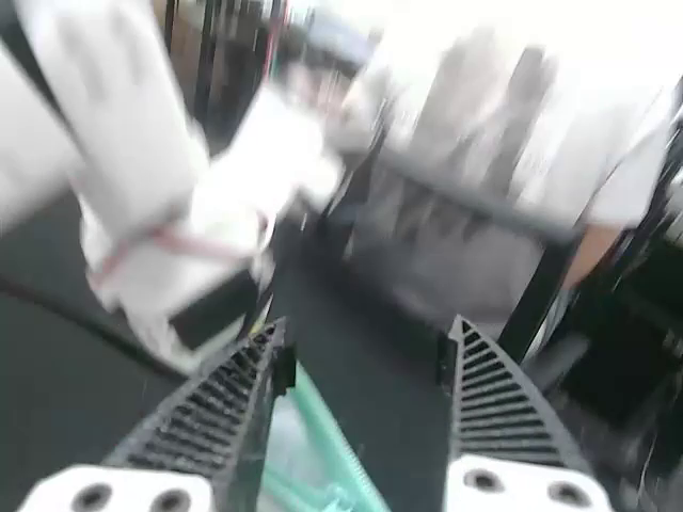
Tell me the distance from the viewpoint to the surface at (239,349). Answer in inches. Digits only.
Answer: 4.4
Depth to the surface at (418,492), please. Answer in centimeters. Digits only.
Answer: 38.9
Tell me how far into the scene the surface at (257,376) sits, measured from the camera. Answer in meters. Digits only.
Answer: 0.104
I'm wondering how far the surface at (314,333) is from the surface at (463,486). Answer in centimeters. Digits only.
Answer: 44.1
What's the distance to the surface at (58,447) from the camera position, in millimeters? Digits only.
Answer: 339
